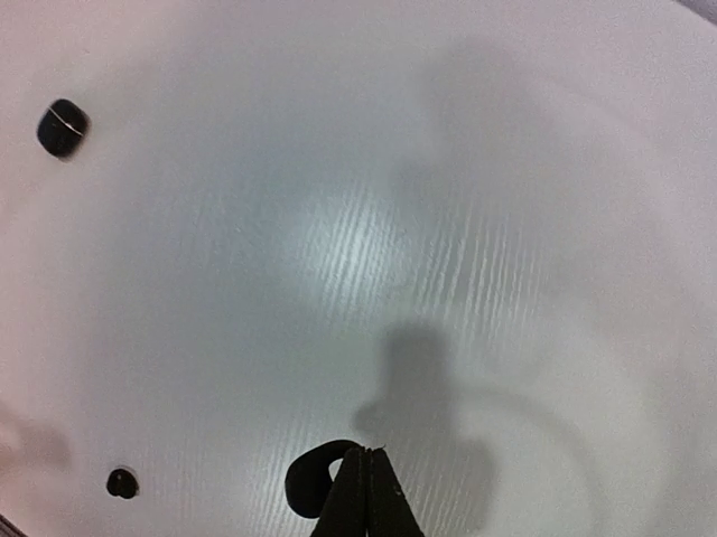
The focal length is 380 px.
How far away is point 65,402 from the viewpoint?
0.230 meters

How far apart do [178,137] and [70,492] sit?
0.313 m

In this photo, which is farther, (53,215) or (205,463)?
(53,215)

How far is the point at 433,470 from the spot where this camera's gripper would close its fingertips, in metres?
0.152

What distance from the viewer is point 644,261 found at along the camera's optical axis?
22.4 cm

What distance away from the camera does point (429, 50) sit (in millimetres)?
243

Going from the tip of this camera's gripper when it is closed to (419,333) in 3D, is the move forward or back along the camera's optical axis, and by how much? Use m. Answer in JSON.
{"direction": "forward", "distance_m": 0.132}

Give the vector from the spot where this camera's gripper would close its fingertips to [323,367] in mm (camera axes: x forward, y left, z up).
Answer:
(132, 24, -8)

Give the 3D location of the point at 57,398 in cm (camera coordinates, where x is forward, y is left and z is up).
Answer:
(23.1, 24.6, -10.7)

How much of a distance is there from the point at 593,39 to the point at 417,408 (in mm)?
323

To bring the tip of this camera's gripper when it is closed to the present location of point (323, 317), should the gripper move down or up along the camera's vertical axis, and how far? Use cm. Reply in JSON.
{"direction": "up", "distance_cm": 2.3}

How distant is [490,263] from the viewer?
22.8 cm

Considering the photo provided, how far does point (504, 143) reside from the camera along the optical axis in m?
0.235

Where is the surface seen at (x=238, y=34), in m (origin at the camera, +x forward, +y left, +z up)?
(0.252, 0.096, 0.183)

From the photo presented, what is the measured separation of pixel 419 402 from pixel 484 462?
62 millimetres

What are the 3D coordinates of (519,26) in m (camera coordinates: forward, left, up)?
(0.244, -0.126, 0.191)

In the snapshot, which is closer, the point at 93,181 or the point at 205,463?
the point at 205,463

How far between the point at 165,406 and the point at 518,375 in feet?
0.769

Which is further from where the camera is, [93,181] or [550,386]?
[93,181]

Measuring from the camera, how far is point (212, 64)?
0.250m

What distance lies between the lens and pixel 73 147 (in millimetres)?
245

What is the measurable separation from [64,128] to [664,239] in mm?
481

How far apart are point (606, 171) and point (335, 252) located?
0.202 m

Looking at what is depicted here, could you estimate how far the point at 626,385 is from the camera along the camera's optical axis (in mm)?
216

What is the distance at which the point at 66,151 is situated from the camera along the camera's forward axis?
0.242 meters
